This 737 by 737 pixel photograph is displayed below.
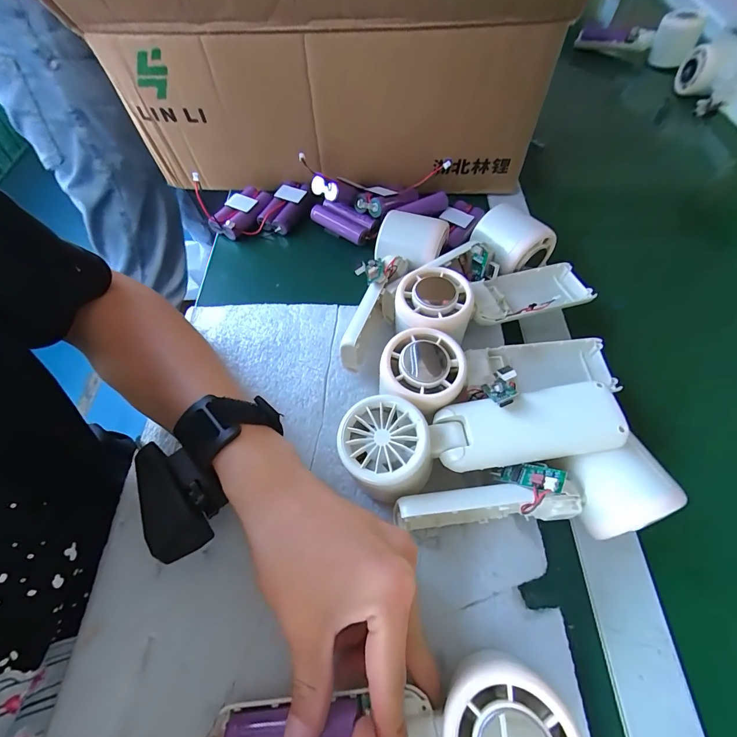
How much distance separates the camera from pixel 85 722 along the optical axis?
19.8cm

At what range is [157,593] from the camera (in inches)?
8.97

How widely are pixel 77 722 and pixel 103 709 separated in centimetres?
1.4

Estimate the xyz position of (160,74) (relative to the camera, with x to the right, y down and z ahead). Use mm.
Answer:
(-183, -259, 319)

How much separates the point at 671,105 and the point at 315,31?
0.57 meters

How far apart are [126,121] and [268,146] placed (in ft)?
1.08

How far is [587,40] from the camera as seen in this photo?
0.63 metres

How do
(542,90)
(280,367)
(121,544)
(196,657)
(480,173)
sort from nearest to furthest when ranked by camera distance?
(196,657) → (121,544) → (280,367) → (542,90) → (480,173)

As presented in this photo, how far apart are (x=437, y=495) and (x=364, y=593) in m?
0.07

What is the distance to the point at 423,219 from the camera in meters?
0.34

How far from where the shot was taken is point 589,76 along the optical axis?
26.57 inches

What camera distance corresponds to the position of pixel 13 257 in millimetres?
212

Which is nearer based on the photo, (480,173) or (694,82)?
(480,173)

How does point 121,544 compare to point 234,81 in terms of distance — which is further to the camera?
point 234,81

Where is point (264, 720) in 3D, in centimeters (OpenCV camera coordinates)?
(-5.2, 17.5, 18.8)

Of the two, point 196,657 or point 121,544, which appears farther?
point 121,544

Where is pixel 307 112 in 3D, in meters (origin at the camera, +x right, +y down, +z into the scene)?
(-0.057, -0.238, 0.342)

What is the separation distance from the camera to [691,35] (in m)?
0.56

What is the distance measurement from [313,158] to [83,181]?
44.3 cm

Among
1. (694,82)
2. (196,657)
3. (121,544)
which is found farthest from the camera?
(694,82)

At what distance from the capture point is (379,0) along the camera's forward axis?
0.24 meters

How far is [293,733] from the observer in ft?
0.57

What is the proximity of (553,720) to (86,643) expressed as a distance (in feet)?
0.81
